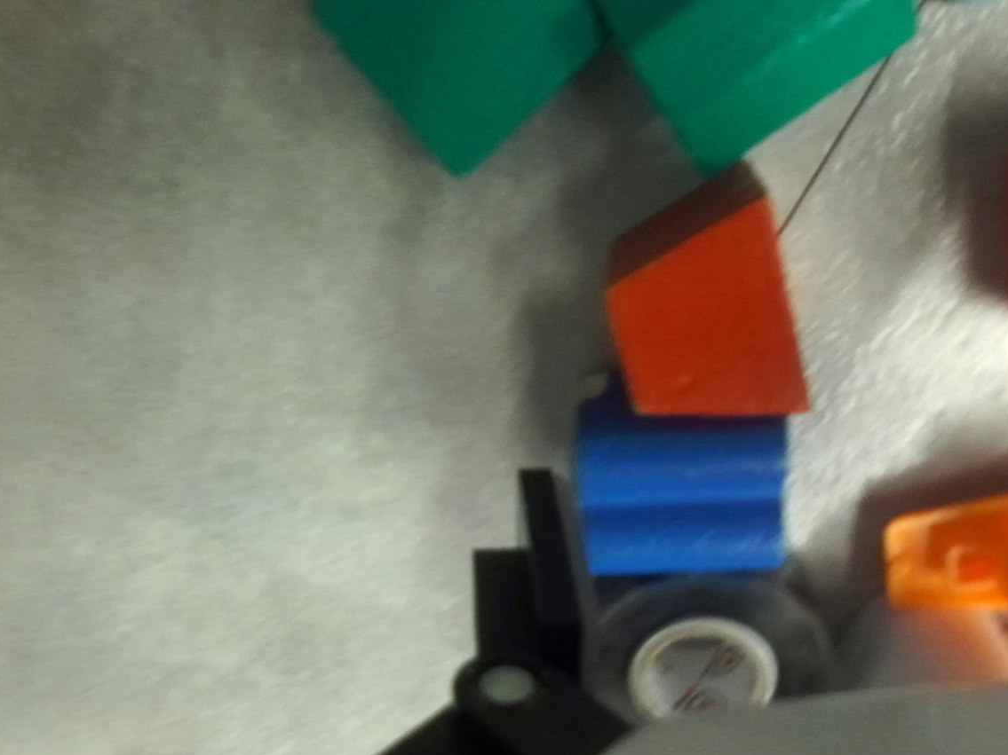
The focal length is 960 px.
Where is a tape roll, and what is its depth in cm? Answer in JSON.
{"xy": [706, 685], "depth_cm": 22.0}
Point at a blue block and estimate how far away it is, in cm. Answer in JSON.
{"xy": [680, 498], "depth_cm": 19.1}
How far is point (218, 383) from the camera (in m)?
0.231
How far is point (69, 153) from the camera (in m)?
0.209
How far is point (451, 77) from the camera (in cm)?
16.7
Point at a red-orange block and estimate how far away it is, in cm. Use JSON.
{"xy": [716, 320], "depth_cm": 16.8}
